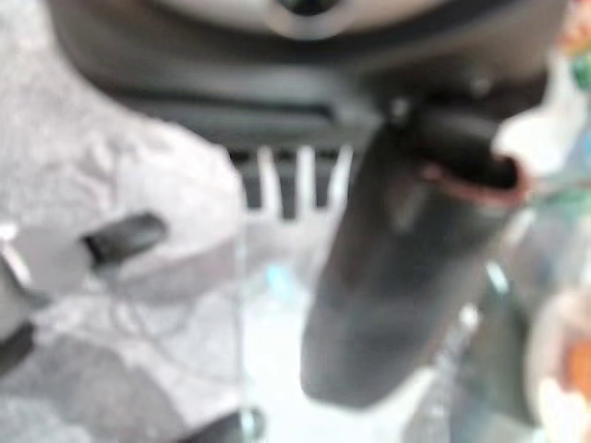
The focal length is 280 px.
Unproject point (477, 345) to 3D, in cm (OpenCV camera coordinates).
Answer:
(16.1, 10.8, 26.7)

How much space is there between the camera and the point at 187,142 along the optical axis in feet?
1.702

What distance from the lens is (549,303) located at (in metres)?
0.300

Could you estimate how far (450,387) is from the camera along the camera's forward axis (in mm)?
246

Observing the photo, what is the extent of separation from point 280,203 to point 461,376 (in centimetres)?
23.6

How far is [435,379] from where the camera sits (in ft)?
0.782

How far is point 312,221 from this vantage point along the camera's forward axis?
21.0 centimetres

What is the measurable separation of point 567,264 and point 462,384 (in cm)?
24.9

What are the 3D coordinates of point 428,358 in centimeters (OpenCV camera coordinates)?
(2.9, 3.1, 6.8)

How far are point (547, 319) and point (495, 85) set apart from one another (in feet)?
1.099

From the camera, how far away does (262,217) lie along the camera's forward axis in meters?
0.199

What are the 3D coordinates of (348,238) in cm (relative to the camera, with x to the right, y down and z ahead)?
(0.9, 0.1, 6.0)

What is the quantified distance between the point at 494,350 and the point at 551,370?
0.055 metres

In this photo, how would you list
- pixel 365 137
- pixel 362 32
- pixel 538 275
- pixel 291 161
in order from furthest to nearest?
pixel 538 275, pixel 291 161, pixel 365 137, pixel 362 32

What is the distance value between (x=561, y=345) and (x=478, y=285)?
326 millimetres

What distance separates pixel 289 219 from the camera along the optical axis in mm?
155

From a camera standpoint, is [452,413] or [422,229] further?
[452,413]

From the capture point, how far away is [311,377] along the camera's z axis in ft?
0.283

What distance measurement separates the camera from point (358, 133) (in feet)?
0.208

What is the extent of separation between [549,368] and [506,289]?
80 mm

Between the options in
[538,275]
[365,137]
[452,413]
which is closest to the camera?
[365,137]

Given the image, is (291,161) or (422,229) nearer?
(422,229)

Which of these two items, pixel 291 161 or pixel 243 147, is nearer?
pixel 243 147
